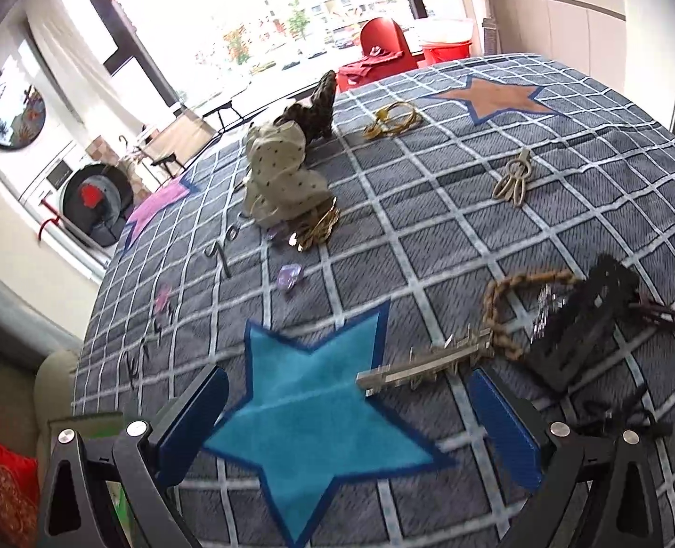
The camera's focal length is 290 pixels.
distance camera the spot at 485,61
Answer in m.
Its depth is about 0.306 m.

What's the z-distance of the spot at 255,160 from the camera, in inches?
It's 7.5 in away.

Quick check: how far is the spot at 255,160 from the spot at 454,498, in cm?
I'd say 22.7 cm.

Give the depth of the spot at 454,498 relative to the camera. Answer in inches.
Close to 3.3 in.

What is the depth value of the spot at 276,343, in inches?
The camera is 6.2 in from the spot at 276,343.

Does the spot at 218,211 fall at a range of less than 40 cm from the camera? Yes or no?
Yes

